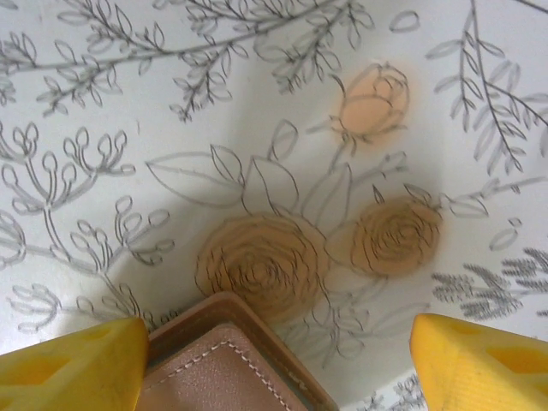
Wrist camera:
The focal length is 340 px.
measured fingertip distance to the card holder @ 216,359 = 19 millimeters.
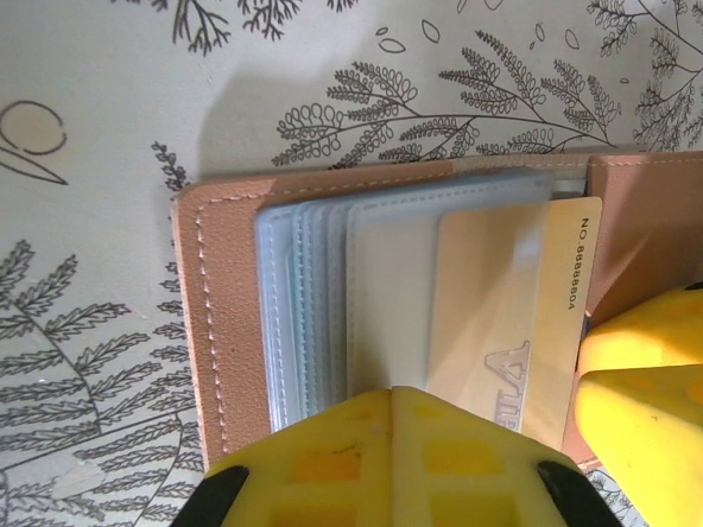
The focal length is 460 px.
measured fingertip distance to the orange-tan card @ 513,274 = 40 millimeters.
